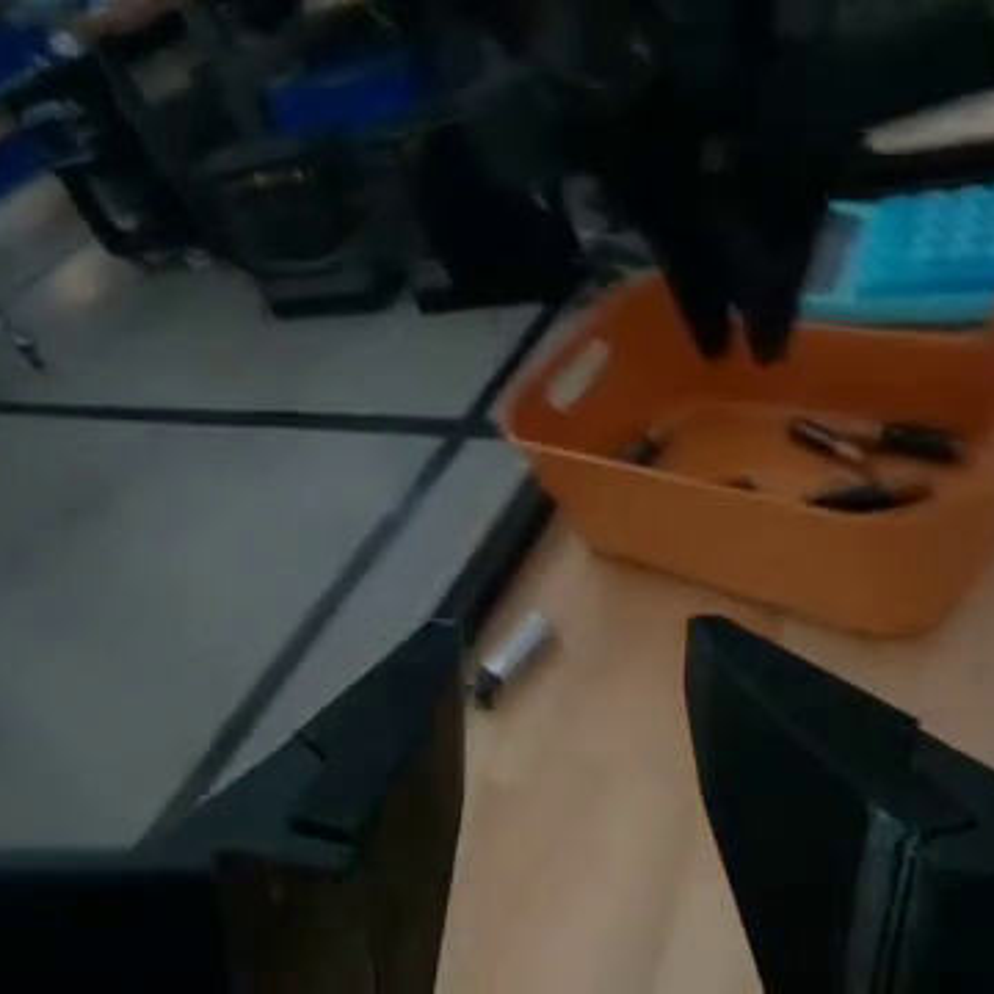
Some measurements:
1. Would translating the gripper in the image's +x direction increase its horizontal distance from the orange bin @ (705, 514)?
no
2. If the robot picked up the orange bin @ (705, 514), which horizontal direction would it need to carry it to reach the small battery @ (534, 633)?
left
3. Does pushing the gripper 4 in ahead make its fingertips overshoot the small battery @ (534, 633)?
no
